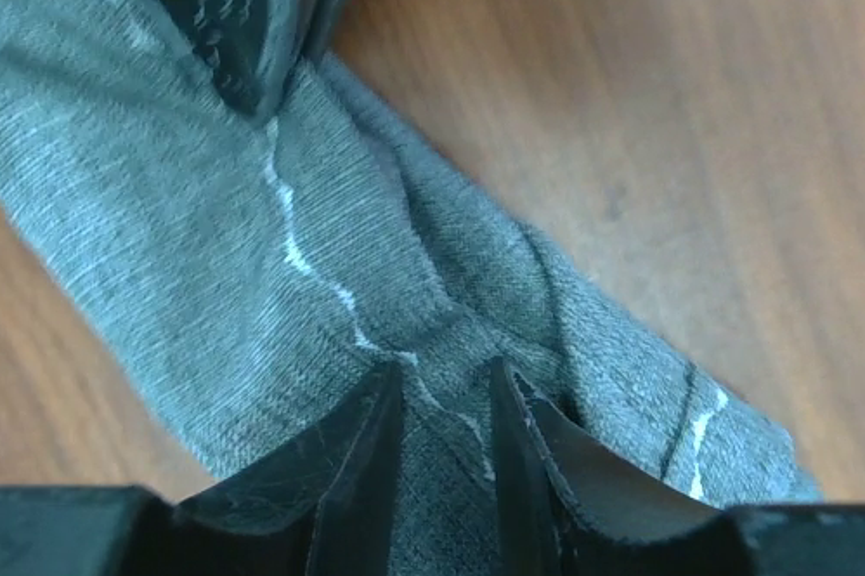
Operator: how much left or right till im lined up with the napkin at x=143, y=250
No need to be exact.
Robot: left by 58mm
Operator: What's the remaining forward stroke to the napkin at x=143, y=250? No need to be exact.
Robot: ~9mm
